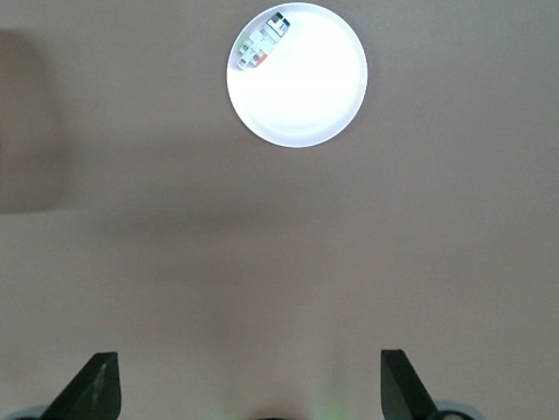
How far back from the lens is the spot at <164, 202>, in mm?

Roughly 651 mm from the viewpoint.

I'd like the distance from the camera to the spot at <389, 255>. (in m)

The camera is 0.664 m from the spot at <389, 255>.

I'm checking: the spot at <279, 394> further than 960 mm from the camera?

no

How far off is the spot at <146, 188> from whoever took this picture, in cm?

It's about 64.6 cm away.

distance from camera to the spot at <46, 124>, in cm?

Approximately 62.3 cm.

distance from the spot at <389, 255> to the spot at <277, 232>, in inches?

They're about 6.7 in apart.

